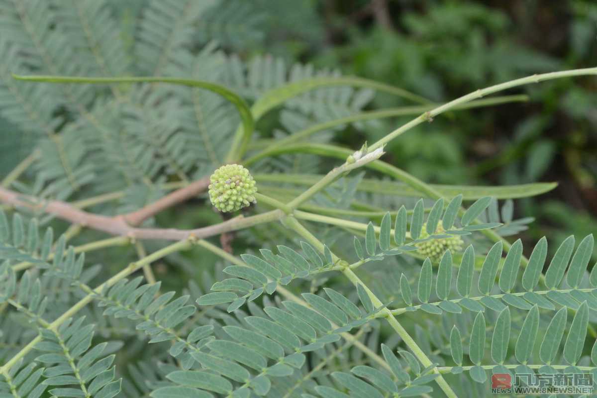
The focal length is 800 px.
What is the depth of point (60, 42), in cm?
26.3
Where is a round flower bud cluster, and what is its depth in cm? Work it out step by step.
Location: (232, 188)
Opposite edges: (212, 204), (249, 173)
Apparent size = sqrt((249 - 212)^2 + (204 - 173)^2) = 48 px
Real size ≈ 1.0 cm
Distance from the camera = focal length * real size / apparent size = 800 * 1.0 / 48 = 16.7 cm
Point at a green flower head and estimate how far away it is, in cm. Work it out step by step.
Location: (438, 244)
Opposite edges: (415, 245), (463, 242)
Apparent size = sqrt((463 - 415)^2 + (245 - 242)^2) = 48 px
Real size ≈ 1.1 cm
Distance from the camera = focal length * real size / apparent size = 800 * 1.1 / 48 = 18.3 cm
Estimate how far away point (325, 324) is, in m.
0.16
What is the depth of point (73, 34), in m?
0.27
